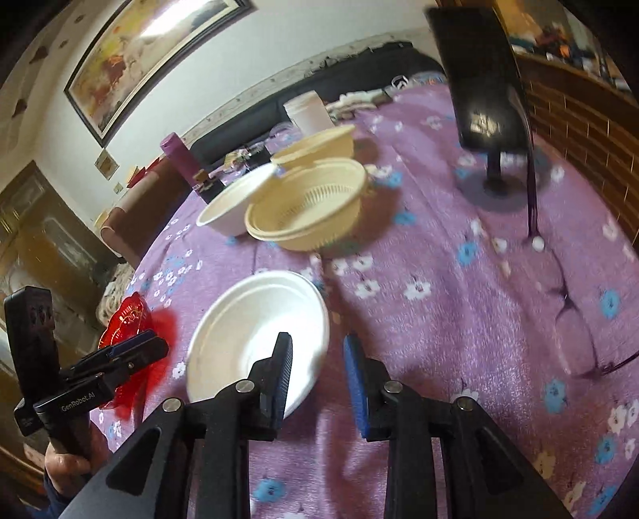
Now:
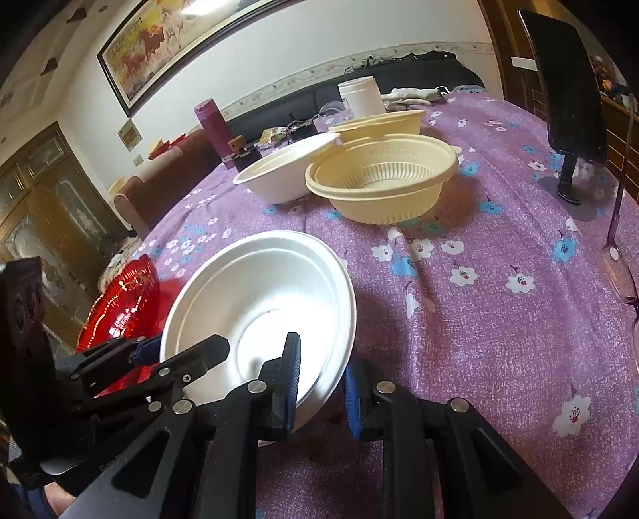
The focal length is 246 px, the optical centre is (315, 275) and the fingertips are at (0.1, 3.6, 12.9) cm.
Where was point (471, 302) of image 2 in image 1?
[370, 312]
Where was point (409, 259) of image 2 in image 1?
[322, 281]
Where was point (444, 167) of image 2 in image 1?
[355, 192]
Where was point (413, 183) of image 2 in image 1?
[328, 213]
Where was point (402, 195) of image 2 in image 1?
[318, 227]
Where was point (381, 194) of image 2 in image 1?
[303, 230]
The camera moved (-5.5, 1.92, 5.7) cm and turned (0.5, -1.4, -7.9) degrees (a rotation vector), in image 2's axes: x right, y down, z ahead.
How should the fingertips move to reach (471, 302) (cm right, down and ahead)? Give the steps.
Same point in image 1: (370, 312)
Lens distortion: too large to triangulate
Depth ≈ 13.2 cm
Right of the camera ≈ 9.9 cm
Down from the camera ≈ 1.7 cm
Offset = (right, down, depth) − fingertips = (9.9, 1.7, 13.2) − (0.1, 3.6, 12.9) = (9.8, -1.9, 0.3) cm
If I closed now, would that point be between the fingertips? no
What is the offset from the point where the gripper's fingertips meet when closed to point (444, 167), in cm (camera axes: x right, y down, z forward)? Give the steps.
Same point in image 1: (355, 192)
Lens distortion: too large to triangulate
Depth ≈ 15.7 cm
Right of the camera ≈ 9.9 cm
Down from the camera ≈ -8.3 cm
Offset = (right, down, depth) − fingertips = (9.9, -8.3, 15.7) − (0.1, 3.6, 12.9) = (9.8, -11.9, 2.8) cm
If I closed now, would that point be between the fingertips? no
